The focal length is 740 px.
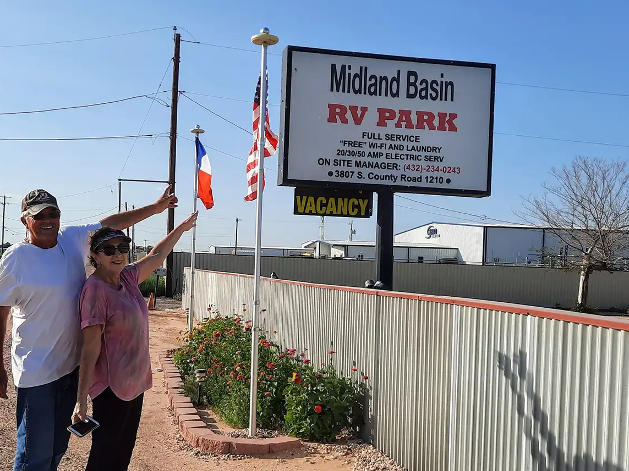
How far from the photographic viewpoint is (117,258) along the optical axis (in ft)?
12.1

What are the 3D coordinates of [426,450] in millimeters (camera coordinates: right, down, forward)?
(771, 1497, 5163)

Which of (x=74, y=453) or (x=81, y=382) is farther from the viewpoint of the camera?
(x=74, y=453)

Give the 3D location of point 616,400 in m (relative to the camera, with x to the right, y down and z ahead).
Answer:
(1.26, 0.70, 3.23)

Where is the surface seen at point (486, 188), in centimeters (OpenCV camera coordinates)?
(209, -56, 946)

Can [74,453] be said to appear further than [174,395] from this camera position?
No

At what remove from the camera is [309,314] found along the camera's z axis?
8.04m

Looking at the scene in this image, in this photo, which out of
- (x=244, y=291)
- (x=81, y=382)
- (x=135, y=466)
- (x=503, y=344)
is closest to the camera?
(x=81, y=382)

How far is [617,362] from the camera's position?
10.7 ft

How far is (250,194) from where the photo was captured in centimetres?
748

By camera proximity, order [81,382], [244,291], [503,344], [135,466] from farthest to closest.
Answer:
[244,291] → [135,466] → [503,344] → [81,382]

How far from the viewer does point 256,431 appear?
6435 millimetres

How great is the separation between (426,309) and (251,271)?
23.0 m

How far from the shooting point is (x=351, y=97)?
9.12 meters

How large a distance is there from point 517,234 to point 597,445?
182 ft

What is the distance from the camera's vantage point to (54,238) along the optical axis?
375 cm

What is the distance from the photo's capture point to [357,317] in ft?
21.7

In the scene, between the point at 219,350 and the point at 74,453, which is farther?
the point at 219,350

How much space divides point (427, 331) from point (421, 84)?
480 cm

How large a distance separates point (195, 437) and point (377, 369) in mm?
1667

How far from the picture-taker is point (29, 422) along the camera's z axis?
11.8ft

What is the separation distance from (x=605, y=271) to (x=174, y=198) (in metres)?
35.8

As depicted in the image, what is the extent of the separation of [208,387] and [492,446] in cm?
432
